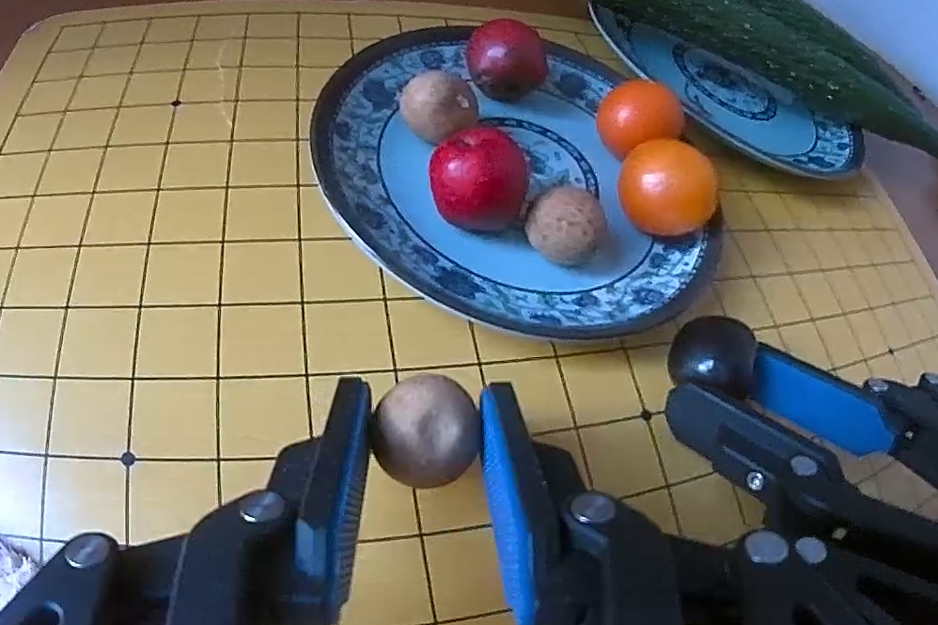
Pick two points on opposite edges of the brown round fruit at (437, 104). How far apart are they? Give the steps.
Actual span ~ 2.5 cm
Endpoints: (403, 121), (470, 88)
Span in the image = sqrt((470 - 403)**2 + (121 - 88)**2) = 75 px
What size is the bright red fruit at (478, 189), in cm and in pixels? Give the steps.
Actual span ~ 3.1 cm
Endpoints: (478, 126), (478, 231)
Span in the image = 231 - 126 = 105 px
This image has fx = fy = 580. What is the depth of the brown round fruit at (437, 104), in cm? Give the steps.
Depth = focal length * actual span / span in the image = 580 * 2.5 / 75 = 19.3 cm
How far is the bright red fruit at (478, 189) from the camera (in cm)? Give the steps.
Depth = focal length * actual span / span in the image = 580 * 3.1 / 105 = 17.1 cm
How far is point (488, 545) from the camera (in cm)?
12.5
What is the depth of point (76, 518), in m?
0.110
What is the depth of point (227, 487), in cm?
12.4
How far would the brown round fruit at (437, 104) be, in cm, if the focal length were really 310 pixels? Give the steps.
Depth = focal length * actual span / span in the image = 310 * 2.5 / 75 = 10.3 cm
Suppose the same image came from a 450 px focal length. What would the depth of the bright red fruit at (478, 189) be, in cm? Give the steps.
Depth = focal length * actual span / span in the image = 450 * 3.1 / 105 = 13.3 cm
